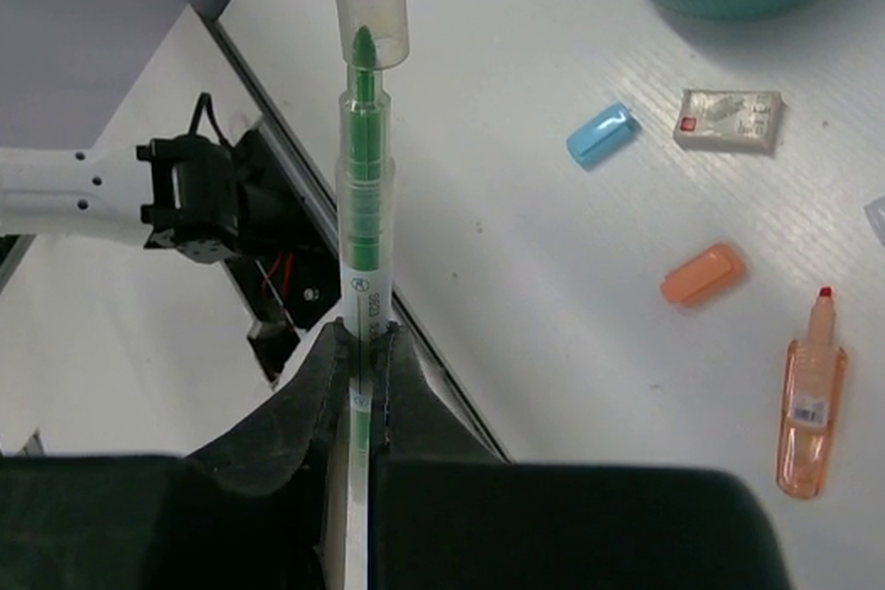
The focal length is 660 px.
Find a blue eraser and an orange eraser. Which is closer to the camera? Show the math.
Blue eraser: at (612, 125), depth: about 42.6 cm
Orange eraser: at (703, 277), depth: about 38.4 cm
Depths: 38.4 < 42.6
Answer: orange eraser
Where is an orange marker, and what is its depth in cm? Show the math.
Location: (815, 359)
Edge pixels: (801, 498), (825, 287)
Size in pixels = sqrt((825 - 801)^2 + (498 - 287)^2) = 212 px
Real size: about 11.4 cm
Depth = focal length * real size / size in pixels = 660 * 11.4 / 212 = 35.5 cm
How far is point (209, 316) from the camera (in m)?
0.65
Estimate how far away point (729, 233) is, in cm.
39.2
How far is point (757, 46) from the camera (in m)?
0.39
